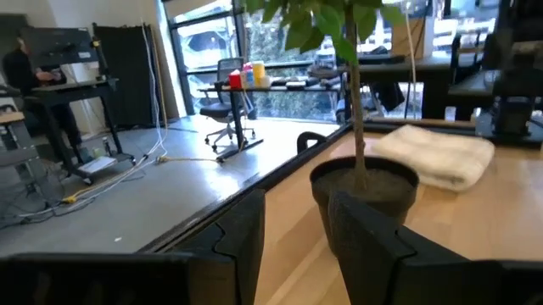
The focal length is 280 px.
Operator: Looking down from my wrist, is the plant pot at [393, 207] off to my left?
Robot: No
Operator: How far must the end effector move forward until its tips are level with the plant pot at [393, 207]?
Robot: 5.8 inches
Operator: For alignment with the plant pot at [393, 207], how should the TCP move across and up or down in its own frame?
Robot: Right by 4.3 inches / down by 3.5 inches
